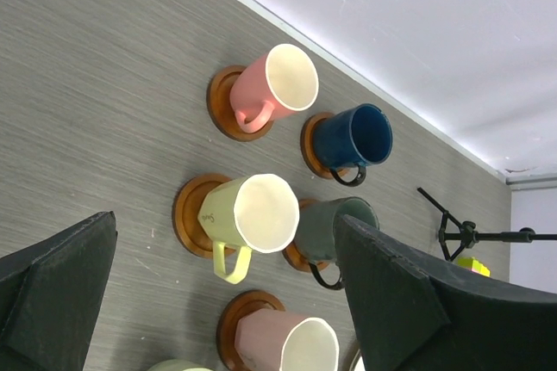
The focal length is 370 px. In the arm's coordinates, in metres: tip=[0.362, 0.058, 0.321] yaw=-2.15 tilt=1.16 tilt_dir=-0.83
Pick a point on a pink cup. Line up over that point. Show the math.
Pink cup: at (297, 356)
Going straight down, the gripper lands at: (85, 241)
Offset right in the image ≈ 0.240 m
Offset up in the image ≈ -0.132 m
Image right, in the arm's axes = (cos(yaw), sin(yaw)) = (cos(-2.15), sin(-2.15)) = (-0.547, -0.837)
Image up, in the arm's axes = (-sin(yaw), cos(yaw)) = (0.837, -0.547)
Move = offset right * image right + offset up * image up = 0.240 * (-0.547, -0.837) + (-0.132) * (0.837, -0.547) = (-0.242, -0.129) m
Target = tip + move = (0.362, 0.058) + (-0.242, -0.129) = (0.120, -0.071) m
Distance to move = sqrt((-0.242)^2 + (-0.129)^2) = 0.274 m
Lined up before moving (within 0.02 m)? 0.274 >= 0.02, so no
